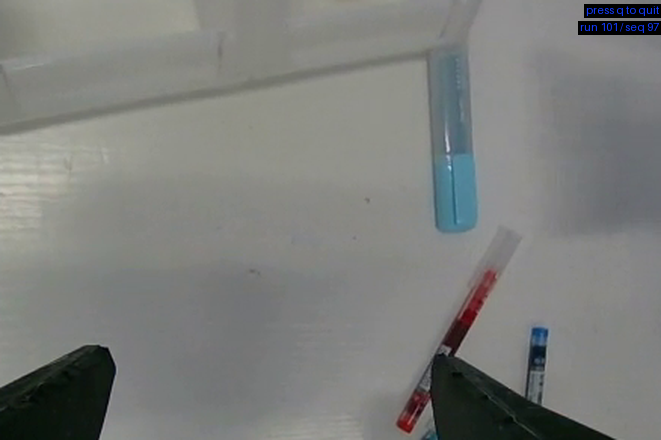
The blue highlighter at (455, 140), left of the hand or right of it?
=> right
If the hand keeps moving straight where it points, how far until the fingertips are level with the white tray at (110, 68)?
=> approximately 147 mm
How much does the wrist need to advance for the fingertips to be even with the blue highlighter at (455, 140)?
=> approximately 203 mm
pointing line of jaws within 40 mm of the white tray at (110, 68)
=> nope
